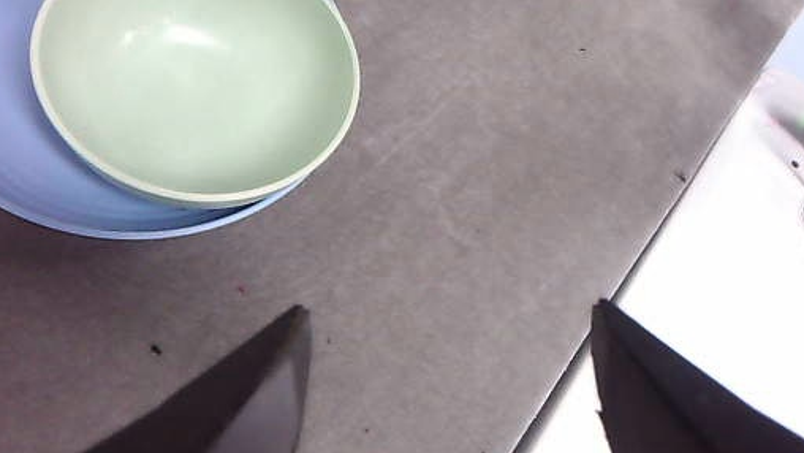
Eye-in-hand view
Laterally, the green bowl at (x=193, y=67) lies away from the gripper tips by 134 mm left.
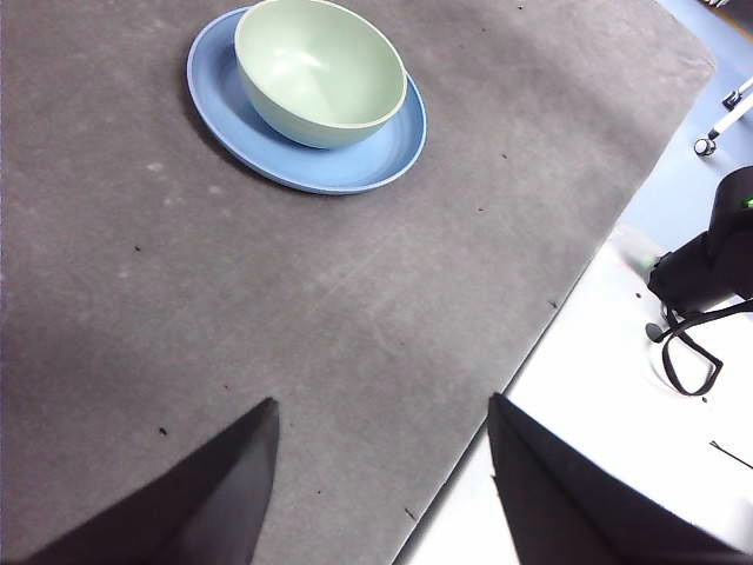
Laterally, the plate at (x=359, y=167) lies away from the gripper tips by 23 mm left.
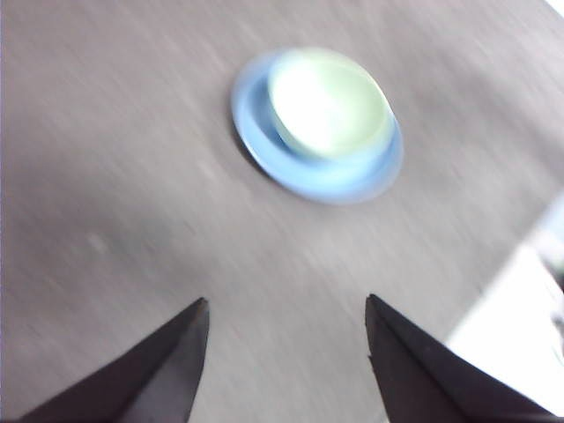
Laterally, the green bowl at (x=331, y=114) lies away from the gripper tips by 53 mm right.
